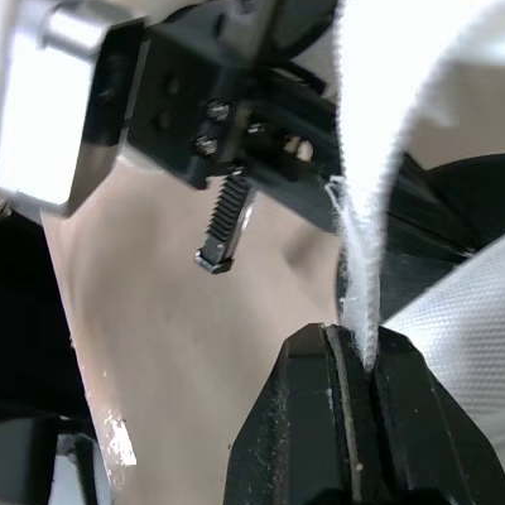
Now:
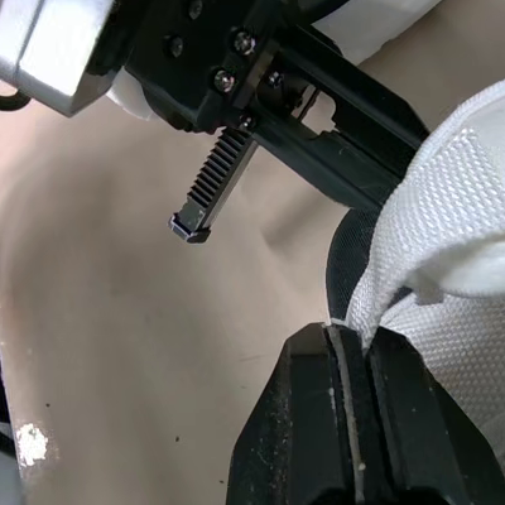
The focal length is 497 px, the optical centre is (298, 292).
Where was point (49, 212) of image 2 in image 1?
[108, 248]
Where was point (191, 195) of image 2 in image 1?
[210, 232]
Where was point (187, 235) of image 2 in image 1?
[212, 267]
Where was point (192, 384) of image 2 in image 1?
[237, 397]
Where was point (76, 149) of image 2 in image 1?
[123, 188]
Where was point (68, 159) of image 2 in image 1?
[118, 198]
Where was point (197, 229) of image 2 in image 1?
[220, 261]
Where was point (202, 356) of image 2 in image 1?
[243, 371]
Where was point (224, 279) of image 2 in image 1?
[255, 299]
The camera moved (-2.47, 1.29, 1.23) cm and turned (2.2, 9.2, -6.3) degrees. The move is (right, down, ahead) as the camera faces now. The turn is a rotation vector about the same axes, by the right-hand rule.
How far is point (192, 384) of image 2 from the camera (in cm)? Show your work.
Same point in image 1: (237, 397)
Lens distortion: small
With the camera's turn undone = (237, 397) rotated by (-2.2, -9.2, 6.3) degrees = (140, 409)
Disparity in x = 140 − 192 = -52 px
Pixels from centre = 140 − 298 = -158 px
Depth = (focal length × move right − pixels from centre × move ahead) ÷ disparity = (497 × (-2.47) − (-158) × 1.23) ÷ (-52) = (-1227.59 − (-194.34)) ÷ (-52) = -1033.25 ÷ (-52) = 19.9 cm
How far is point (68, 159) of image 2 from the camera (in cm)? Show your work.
Same point in image 1: (118, 198)
Lens distortion: small
With the camera's turn undone = (118, 198) rotated by (-2.2, -9.2, 6.3) degrees = (35, 186)
Disparity in x = 35 − 68 = -33 px
Pixels from centre = 35 − 298 = -263 px
Depth = (focal length × move right − pixels from centre × move ahead) ÷ disparity = (497 × (-2.47) − (-263) × 1.23) ÷ (-33) = (-1227.59 − (-323.49)) ÷ (-33) = -904.1 ÷ (-33) = 27.4 cm
